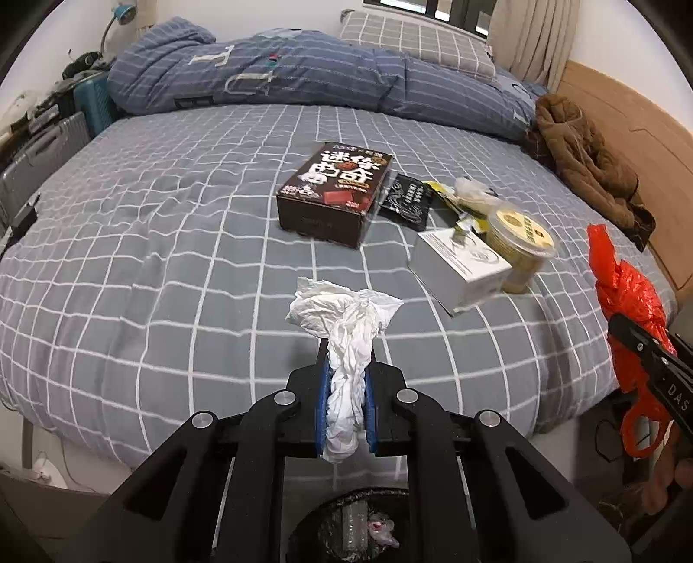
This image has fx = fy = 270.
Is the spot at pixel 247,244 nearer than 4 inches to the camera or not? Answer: No.
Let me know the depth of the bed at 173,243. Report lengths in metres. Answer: 0.23
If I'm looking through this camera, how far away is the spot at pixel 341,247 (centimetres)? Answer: 27
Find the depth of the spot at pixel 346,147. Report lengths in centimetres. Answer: 32
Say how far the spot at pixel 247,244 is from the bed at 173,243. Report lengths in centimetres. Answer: 8
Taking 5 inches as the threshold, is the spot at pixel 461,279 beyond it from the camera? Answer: Yes.
